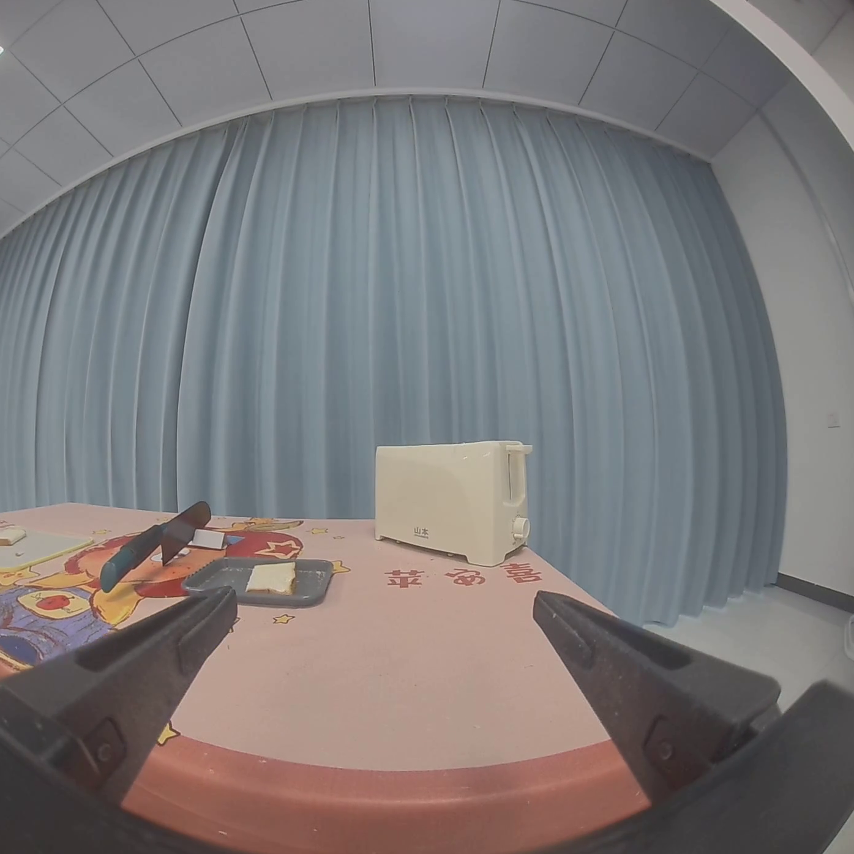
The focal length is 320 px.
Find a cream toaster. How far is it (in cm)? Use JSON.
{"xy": [446, 498], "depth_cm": 42.6}
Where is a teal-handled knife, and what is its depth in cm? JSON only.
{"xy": [173, 534], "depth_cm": 38.4}
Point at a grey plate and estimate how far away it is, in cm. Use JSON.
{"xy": [230, 570], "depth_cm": 36.9}
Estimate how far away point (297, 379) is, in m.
1.219
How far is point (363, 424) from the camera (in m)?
1.190
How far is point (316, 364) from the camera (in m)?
1.206
